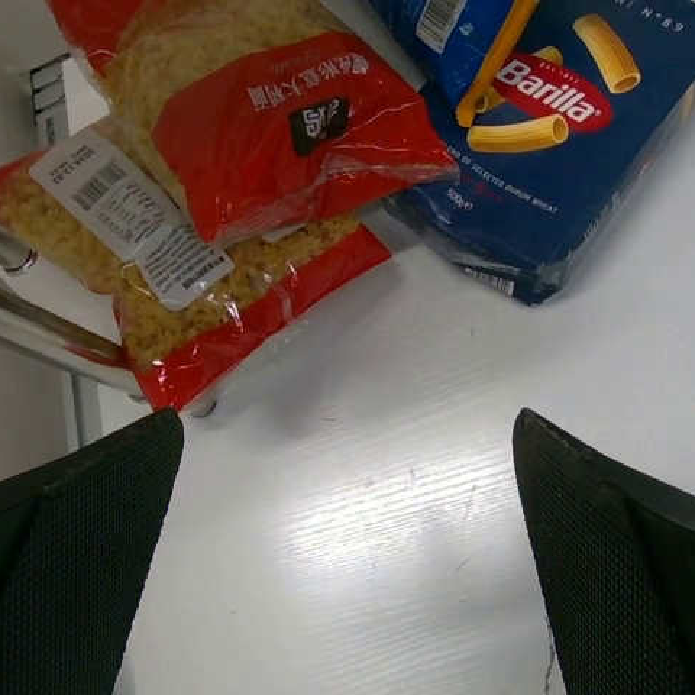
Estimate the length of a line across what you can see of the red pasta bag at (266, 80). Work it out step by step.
Real size ≈ 14.1 cm
Edges: (142, 158), (347, 30)
Apparent size = √((347 − 142)² + (158 − 30)²) = 242 px
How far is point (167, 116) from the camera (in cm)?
29.8
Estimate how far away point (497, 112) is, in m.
0.357
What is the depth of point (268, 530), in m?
0.383
